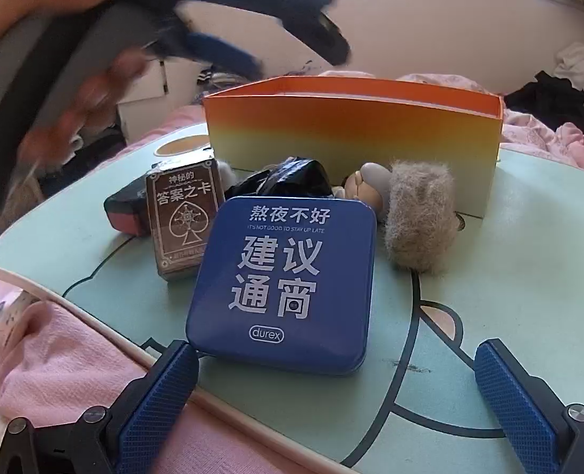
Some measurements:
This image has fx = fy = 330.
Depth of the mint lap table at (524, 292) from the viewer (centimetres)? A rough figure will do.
14
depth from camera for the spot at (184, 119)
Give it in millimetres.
1211
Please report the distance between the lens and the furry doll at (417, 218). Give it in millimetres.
145
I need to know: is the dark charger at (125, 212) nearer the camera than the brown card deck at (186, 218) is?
No
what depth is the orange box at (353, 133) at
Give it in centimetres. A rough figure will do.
21
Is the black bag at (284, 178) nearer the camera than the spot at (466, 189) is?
Yes
